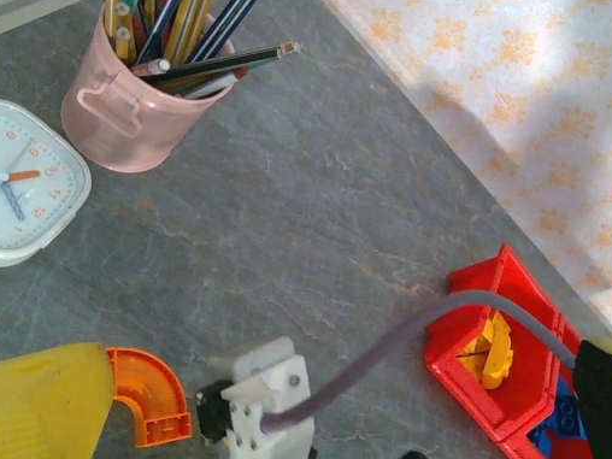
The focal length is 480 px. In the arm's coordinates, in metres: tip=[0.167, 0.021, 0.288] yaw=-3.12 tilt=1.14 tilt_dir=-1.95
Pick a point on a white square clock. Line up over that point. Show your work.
White square clock: pixel (9, 183)
Going straight down, the gripper lands at: (36, 435)
Error right in the image ≈ -0.063 m
Error up in the image ≈ 0.137 m
Image right, in the arm's axes = (cos(yaw), sin(yaw)) = (cos(-3.12), sin(-3.12)) = (-1.000, -0.022)
Image up, in the arm's axes = (-sin(yaw), cos(yaw)) = (0.022, -1.000)
Move = error right · image right + error up · image up = -0.063 · (-1.000, -0.022) + 0.137 · (0.022, -1.000) = (0.066, -0.136) m
New position = tip + move = (0.167, 0.021) + (0.066, -0.136) = (0.233, -0.115) m
Distance to move = √(0.066² + (-0.136)²) = 0.151 m
Lined up before moving (within 0.02 m)? 0.151 ≥ 0.02, so no
